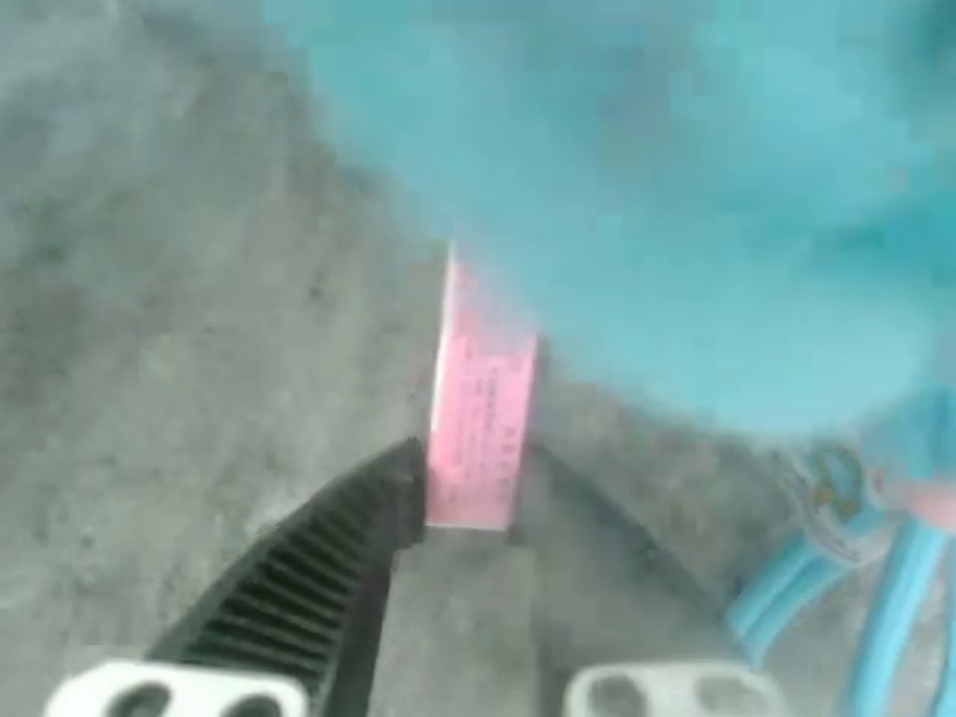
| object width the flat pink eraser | 0.017 m. |
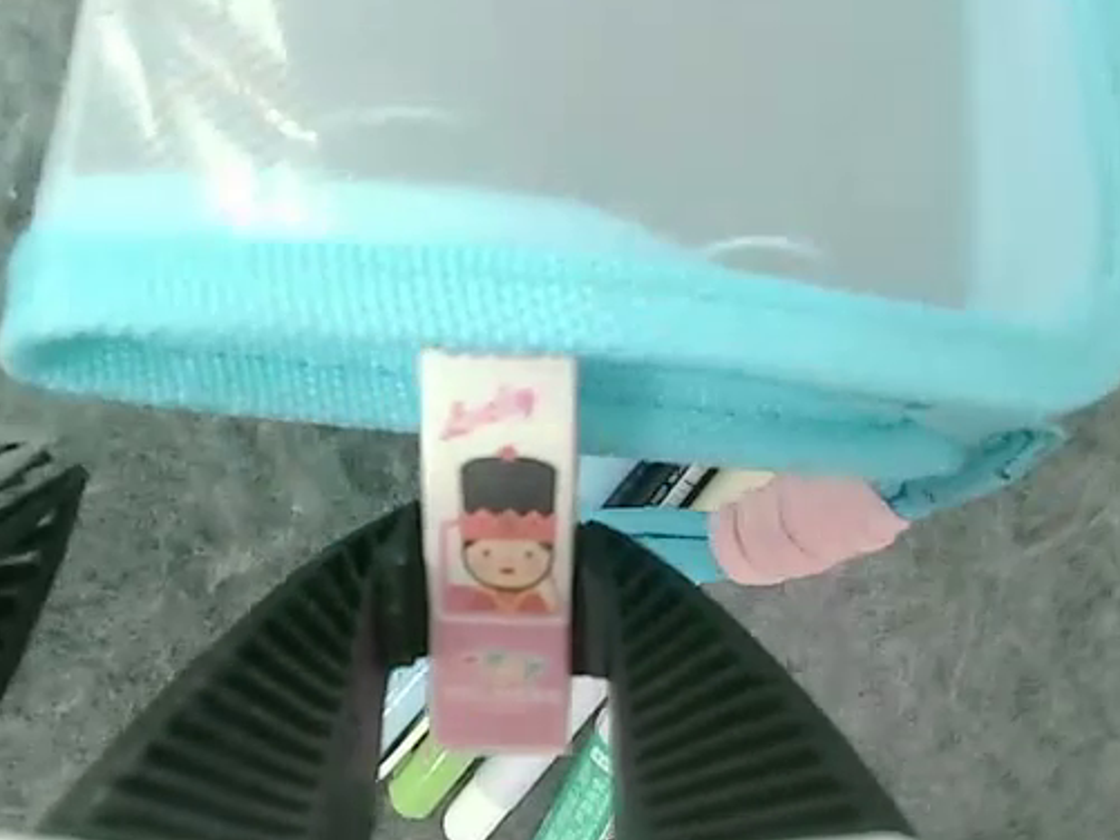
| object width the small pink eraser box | 0.017 m. |
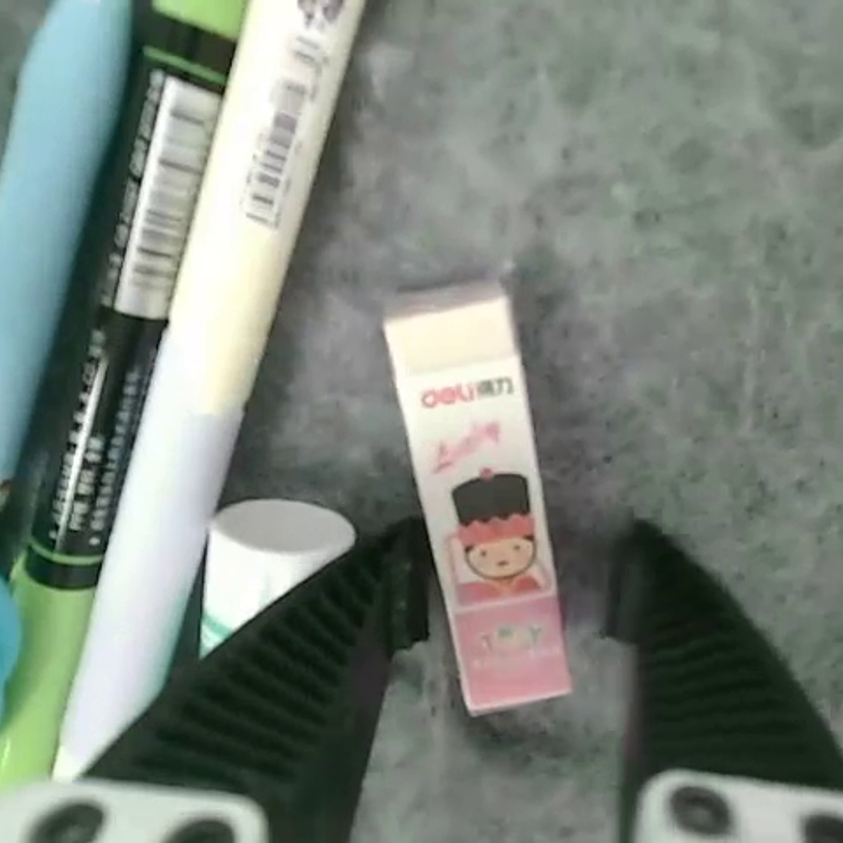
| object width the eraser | 0.017 m. |
